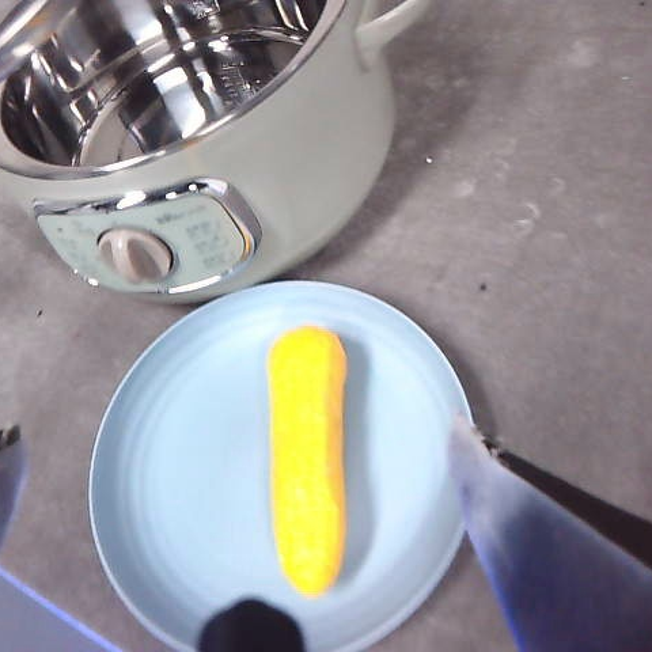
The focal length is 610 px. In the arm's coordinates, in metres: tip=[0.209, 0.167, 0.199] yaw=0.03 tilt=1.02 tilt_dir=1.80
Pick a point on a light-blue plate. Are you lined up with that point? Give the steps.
Light-blue plate: pixel (181, 458)
Going straight down, the gripper lands at: (359, 608)
Error right in the picture ≈ -0.092 m
Error up in the picture ≈ 0.084 m
Picture right, in the arm's axes = (cos(yaw), sin(yaw)) = (cos(0.03), sin(0.03)) = (1.000, 0.030)
Picture up, in the arm's axes = (-sin(yaw), cos(yaw)) = (-0.030, 1.000)
Move = error right × picture right + error up × picture up = -0.092 × (1.000, 0.030) + 0.084 × (-0.030, 1.000) = (-0.095, 0.081) m
Target = tip + move = (0.209, 0.167) + (-0.095, 0.081) = (0.114, 0.248) m
Distance to move = √((-0.095)² + 0.081²) = 0.125 m
Lined up (within 0.02 m)? 0.125 ≥ 0.02, so no
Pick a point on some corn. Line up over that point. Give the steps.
Corn: pixel (307, 359)
Going straight down, the gripper lands at: (359, 608)
Error right in the picture ≈ -0.009 m
Error up in the picture ≈ 0.110 m
Picture right, in the arm's axes = (cos(yaw), sin(yaw)) = (cos(0.03), sin(0.03)) = (1.000, 0.030)
Picture up, in the arm's axes = (-sin(yaw), cos(yaw)) = (-0.030, 1.000)
Move = error right × picture right + error up × picture up = -0.009 × (1.000, 0.030) + 0.110 × (-0.030, 1.000) = (-0.012, 0.110) m
Target = tip + move = (0.209, 0.167) + (-0.012, 0.110) = (0.197, 0.277) m
Distance to move = √((-0.012)² + 0.110²) = 0.111 m
Lined up before moving (within 0.02 m)? 0.111 ≥ 0.02, so no
